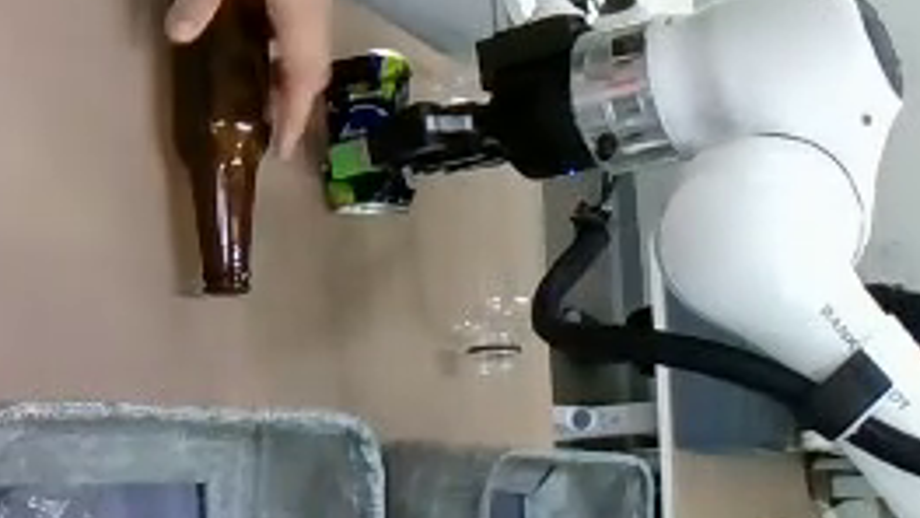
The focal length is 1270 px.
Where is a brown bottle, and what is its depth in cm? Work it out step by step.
Location: (225, 131)
Endpoints: (222, 5), (222, 292)
Span in the image = 292 - 5 = 287 px
Real span ≈ 16.1 cm
Distance = focal length · real span / span in the image = 1270 · 16.1 / 287 = 71.2 cm
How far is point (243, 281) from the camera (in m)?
0.69
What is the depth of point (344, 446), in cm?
65.9
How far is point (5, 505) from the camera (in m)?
0.52
